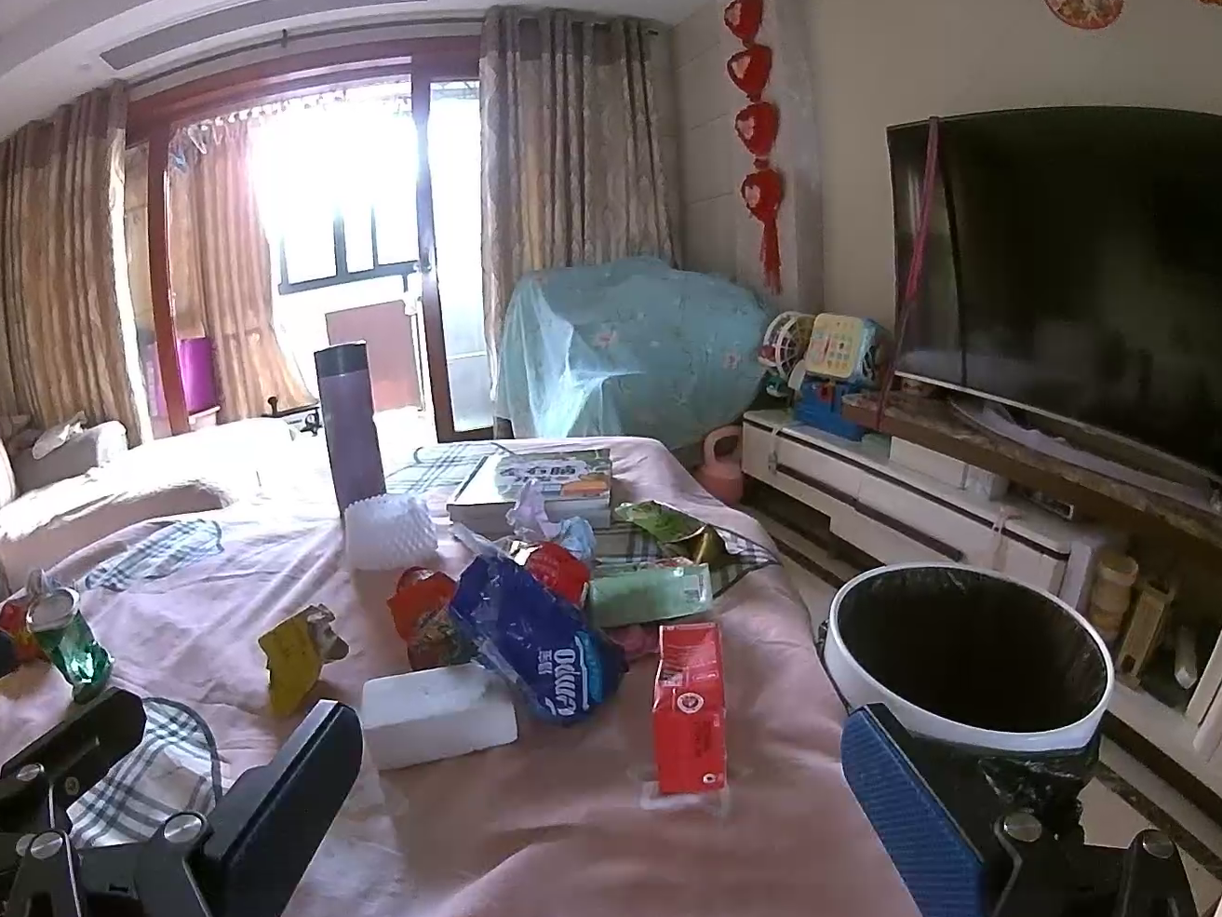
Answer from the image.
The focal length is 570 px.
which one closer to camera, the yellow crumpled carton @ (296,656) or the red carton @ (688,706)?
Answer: Comparing the yellow crumpled carton @ (296,656) and the red carton @ (688,706), the smaller distance from the camera belongs to the red carton.
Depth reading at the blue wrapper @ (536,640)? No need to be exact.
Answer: Seen from the camera, the blue wrapper @ (536,640) lies at a depth of 28 cm.
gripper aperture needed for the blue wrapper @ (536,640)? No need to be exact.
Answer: To fit around the blue wrapper @ (536,640), the fingers should spread 5 cm.
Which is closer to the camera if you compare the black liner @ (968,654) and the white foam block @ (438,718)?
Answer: Between the black liner @ (968,654) and the white foam block @ (438,718), the one closer to the camera is the white foam block.
